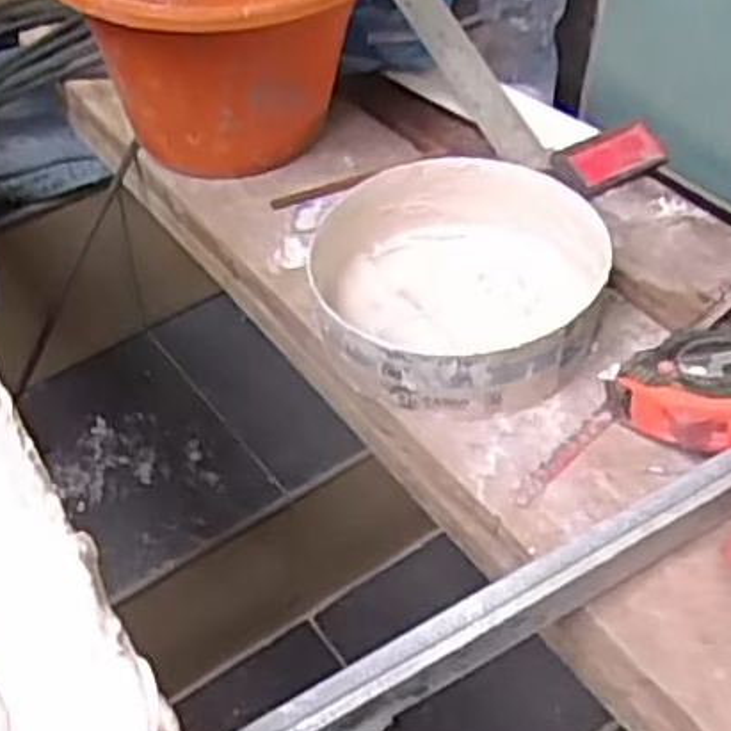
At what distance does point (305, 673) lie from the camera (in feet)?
3.66

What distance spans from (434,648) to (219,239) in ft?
1.29

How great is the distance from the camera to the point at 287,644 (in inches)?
43.59

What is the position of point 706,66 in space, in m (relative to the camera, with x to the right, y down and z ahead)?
(0.311, -0.274, 1.016)

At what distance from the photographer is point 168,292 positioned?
1101mm

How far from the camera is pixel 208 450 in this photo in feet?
3.33

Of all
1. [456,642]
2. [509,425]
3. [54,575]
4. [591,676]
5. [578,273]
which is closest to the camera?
[54,575]

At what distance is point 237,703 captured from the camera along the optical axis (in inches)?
42.57

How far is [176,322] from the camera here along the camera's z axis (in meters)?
1.12

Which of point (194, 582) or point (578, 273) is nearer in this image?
point (578, 273)

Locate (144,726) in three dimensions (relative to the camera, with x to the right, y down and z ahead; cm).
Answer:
(-8.2, 13.3, 39.8)

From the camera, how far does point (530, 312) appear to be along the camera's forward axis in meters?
0.73

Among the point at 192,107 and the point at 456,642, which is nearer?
the point at 456,642

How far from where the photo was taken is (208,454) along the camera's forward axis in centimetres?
101.4

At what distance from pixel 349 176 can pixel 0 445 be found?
42.1 centimetres

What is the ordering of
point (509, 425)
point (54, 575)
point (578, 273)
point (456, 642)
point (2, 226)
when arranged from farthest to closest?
point (2, 226)
point (578, 273)
point (509, 425)
point (456, 642)
point (54, 575)

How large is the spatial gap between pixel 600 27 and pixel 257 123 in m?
0.49

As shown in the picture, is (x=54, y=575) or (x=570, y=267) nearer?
(x=54, y=575)

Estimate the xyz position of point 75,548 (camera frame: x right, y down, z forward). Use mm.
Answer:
(-120, 76, 444)

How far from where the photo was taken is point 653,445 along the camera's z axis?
63.8cm

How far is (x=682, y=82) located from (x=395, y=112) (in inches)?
11.59

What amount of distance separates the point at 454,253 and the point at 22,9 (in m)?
0.60

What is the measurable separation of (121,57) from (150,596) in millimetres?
457
